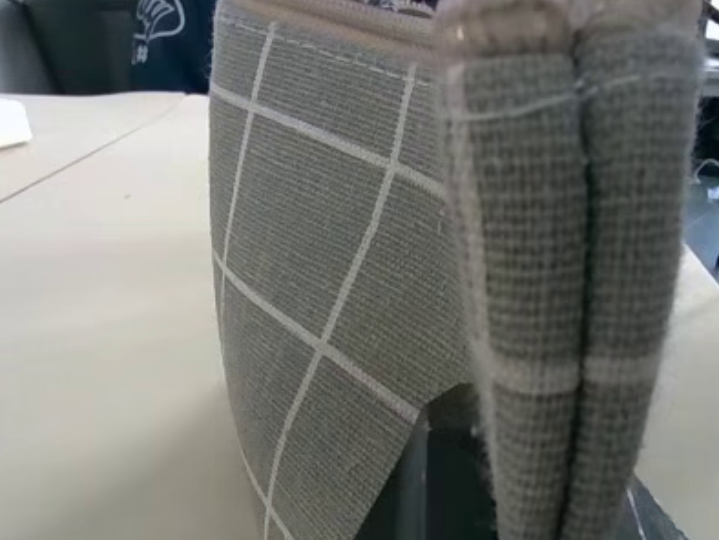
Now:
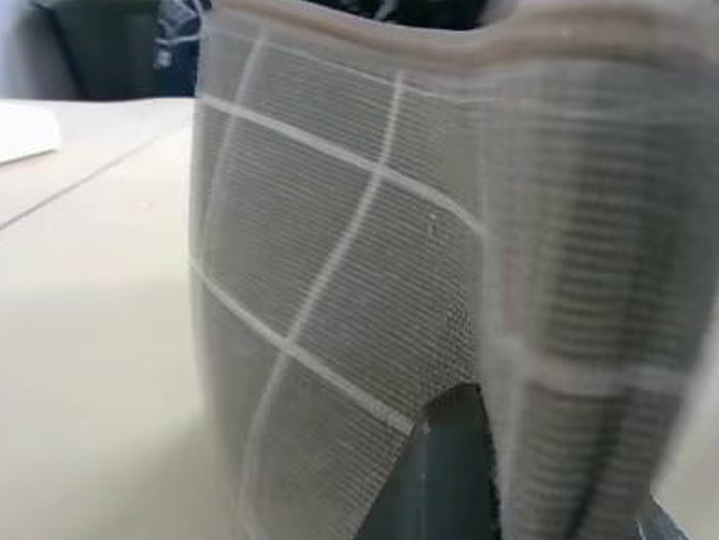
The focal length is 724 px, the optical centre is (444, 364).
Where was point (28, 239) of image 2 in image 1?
out of view
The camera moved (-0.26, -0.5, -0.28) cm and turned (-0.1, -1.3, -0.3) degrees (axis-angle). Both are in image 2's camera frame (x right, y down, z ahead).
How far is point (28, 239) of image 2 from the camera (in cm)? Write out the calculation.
Match in image 1: out of view, so can't triangulate
Estimated depth ≈ 38.6 cm
